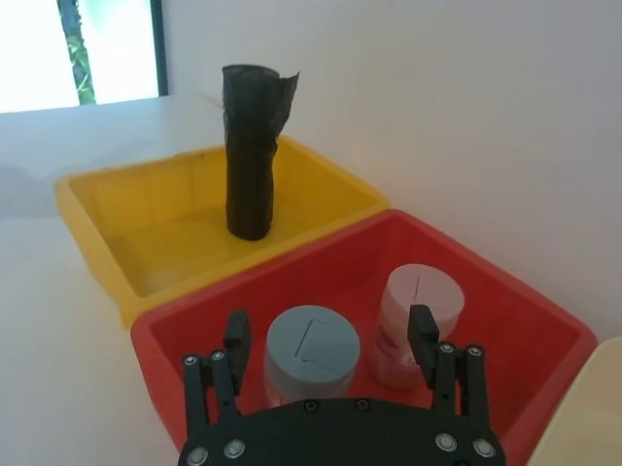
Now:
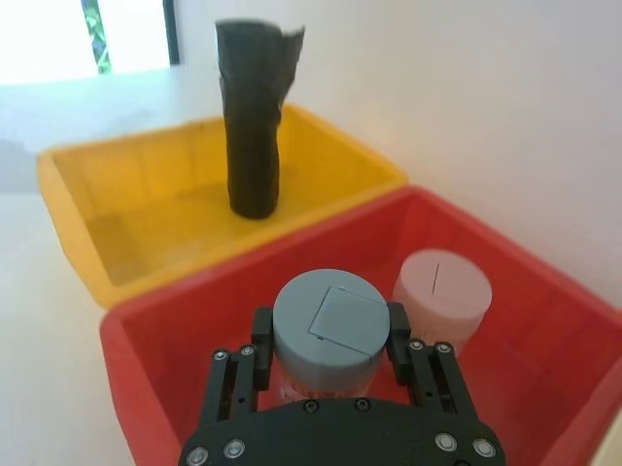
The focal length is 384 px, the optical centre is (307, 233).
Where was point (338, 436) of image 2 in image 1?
on the gripper
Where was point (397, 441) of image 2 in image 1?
on the gripper
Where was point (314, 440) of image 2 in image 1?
on the gripper
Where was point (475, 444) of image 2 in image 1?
on the gripper
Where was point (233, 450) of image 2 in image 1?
on the gripper
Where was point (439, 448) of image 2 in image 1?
on the gripper
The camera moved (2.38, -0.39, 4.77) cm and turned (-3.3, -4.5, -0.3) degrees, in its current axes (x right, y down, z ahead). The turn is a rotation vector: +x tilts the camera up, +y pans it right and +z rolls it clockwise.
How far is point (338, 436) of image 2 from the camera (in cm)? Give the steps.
Match in image 1: it moves with the camera, so can't triangulate
Depth by eye ~ 10.6 cm
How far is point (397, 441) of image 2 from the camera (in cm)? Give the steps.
Match in image 1: it moves with the camera, so can't triangulate
Depth by eye ~ 10.4 cm
